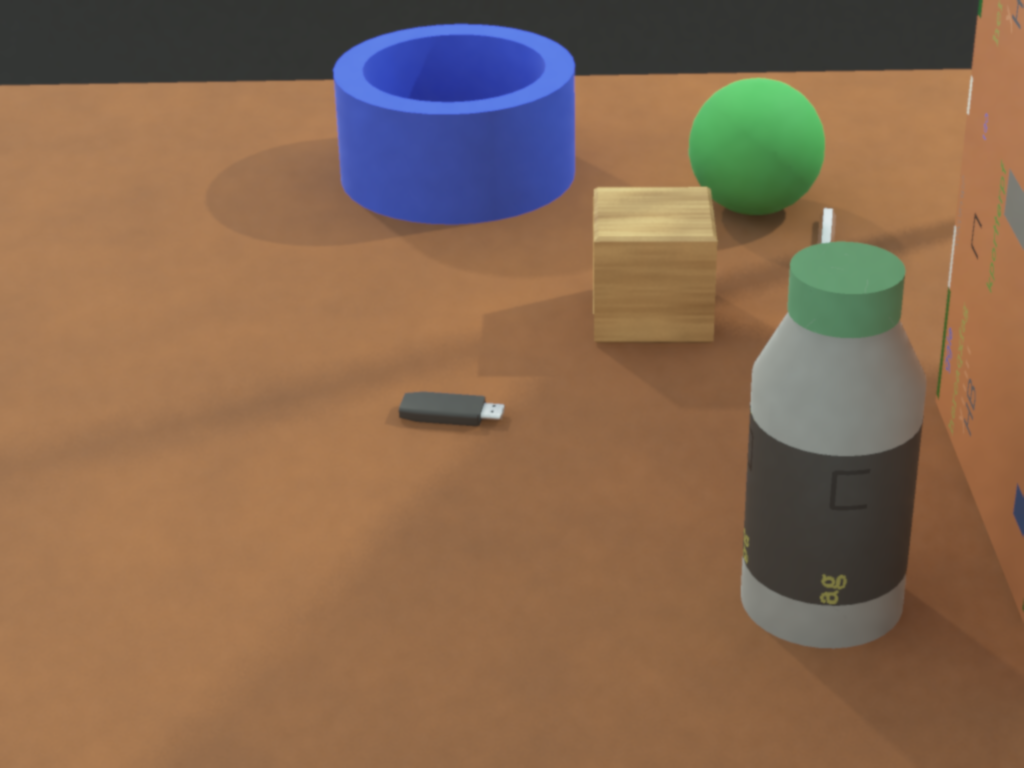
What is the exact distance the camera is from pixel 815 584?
530mm

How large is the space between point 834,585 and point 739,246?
0.827 ft

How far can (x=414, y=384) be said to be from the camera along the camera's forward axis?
0.670 meters

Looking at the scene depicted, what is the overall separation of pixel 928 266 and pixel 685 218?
0.115m

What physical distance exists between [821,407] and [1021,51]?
12.0 centimetres

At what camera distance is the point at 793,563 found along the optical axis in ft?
1.738

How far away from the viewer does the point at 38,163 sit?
0.838 m

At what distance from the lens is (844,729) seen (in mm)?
511

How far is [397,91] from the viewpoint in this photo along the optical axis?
83.1 centimetres

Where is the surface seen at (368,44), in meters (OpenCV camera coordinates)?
(-0.061, -0.145, 0.821)

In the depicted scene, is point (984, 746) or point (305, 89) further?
point (305, 89)

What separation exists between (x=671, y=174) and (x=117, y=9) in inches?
22.82

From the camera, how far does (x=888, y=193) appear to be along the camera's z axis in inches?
31.31

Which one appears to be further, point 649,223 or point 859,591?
point 649,223

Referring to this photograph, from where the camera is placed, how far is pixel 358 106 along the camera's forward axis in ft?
2.527

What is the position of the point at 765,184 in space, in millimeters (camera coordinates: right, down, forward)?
(99, -78, 751)

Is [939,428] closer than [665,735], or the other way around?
[665,735]
